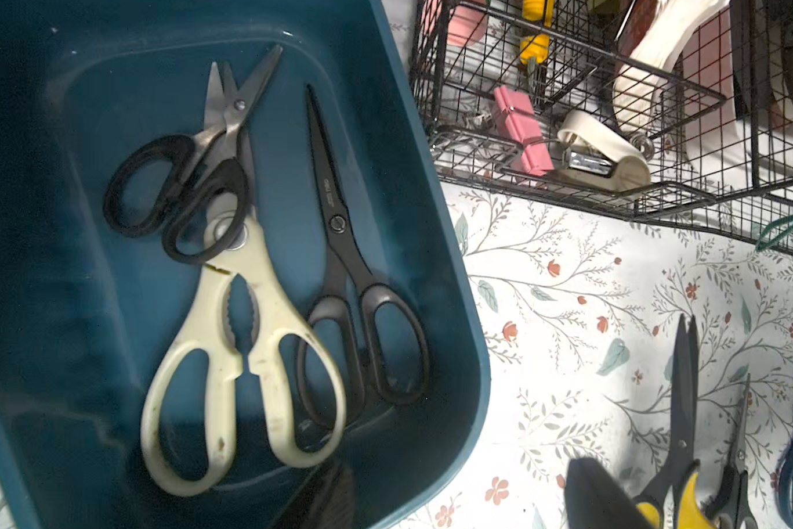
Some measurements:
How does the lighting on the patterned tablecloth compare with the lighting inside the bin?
Tablecloth bright, bin interior dimmer
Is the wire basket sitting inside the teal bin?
No, the wire basket is outside the teal bin.
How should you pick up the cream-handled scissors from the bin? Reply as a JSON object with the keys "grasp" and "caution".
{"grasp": "hold one of the cream handles", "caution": "avoid the blades and first move the black-handled scissors lying across them"}
Figure out whether the box seen at 18,30 lies left or right of the hand.
Left
tcp to the box seen at 18,30 along the approach axis, how far
I need it in inches.
Approximately 4.8 inches
